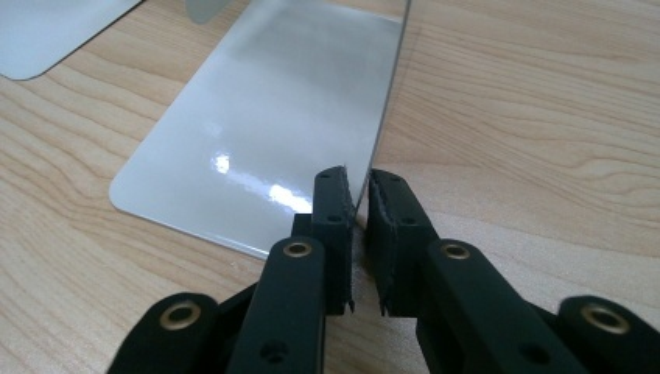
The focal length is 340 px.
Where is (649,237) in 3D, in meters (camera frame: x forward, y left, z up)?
(0.114, -0.108, -0.017)

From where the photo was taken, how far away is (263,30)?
16.5cm

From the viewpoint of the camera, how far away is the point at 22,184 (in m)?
0.12

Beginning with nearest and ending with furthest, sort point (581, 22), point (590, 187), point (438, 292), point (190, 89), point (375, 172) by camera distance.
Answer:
point (438, 292) → point (375, 172) → point (590, 187) → point (190, 89) → point (581, 22)

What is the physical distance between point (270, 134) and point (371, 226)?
0.06m

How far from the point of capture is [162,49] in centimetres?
15.9

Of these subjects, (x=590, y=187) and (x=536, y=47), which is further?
(x=536, y=47)

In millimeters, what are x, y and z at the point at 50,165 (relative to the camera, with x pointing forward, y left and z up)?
(125, 104, 8)

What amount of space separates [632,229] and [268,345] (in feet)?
0.43

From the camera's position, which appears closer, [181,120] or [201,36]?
[181,120]

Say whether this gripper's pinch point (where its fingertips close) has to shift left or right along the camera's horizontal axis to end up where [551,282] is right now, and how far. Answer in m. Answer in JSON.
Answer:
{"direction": "right", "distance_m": 0.061}

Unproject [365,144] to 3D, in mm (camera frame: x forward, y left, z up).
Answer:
(131, -14, 16)

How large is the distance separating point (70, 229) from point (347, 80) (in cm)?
11.8

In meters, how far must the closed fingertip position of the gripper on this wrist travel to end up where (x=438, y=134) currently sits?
0.05

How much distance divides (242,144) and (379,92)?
0.202 feet

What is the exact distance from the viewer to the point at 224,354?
0.192 feet

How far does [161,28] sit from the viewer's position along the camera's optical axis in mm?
167

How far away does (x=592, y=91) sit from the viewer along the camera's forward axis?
14.9 centimetres

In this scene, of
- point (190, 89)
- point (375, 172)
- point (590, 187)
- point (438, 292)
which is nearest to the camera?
point (438, 292)

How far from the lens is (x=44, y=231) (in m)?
0.11

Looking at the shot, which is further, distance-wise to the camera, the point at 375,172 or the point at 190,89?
the point at 190,89

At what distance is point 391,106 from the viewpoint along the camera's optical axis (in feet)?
0.47

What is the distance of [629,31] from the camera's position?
0.17m

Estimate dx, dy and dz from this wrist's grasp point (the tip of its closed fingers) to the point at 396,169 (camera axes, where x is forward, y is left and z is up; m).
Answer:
(0.014, -0.016, 0.013)

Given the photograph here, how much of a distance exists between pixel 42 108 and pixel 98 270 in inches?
3.26

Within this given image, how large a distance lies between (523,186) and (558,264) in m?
0.03

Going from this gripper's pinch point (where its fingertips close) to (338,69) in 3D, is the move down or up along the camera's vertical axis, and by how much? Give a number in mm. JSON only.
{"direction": "up", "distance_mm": 59}
